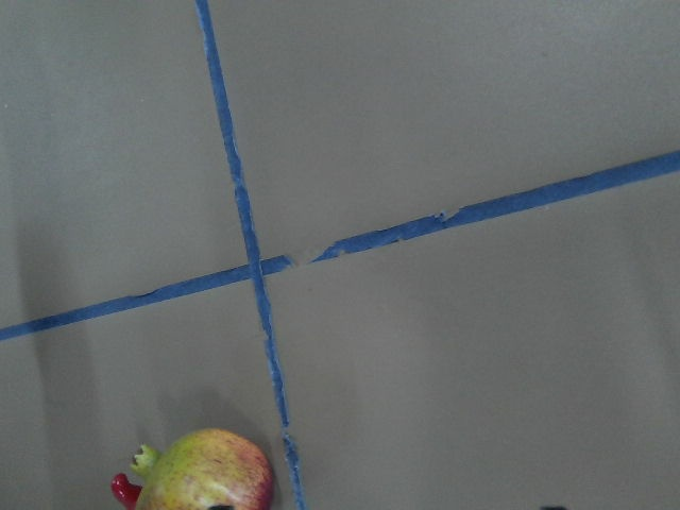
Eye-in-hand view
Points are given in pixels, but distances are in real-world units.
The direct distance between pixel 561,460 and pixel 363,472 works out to 0.113 m.
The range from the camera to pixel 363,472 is 0.300 m.
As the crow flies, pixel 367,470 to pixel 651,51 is 0.279 m.
